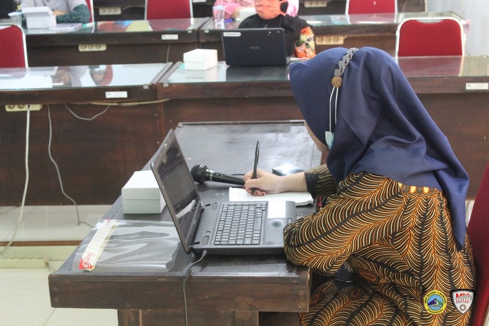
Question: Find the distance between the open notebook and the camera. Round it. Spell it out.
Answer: seven feet

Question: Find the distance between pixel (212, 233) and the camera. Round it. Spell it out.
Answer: seven feet

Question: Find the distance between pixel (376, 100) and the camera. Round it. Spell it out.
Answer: six feet

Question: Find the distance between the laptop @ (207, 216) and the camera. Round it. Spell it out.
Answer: seven feet

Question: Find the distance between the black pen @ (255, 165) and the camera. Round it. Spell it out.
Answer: eight feet

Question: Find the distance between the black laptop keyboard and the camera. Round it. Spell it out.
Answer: seven feet

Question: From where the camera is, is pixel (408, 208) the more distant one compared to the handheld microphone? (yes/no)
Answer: no

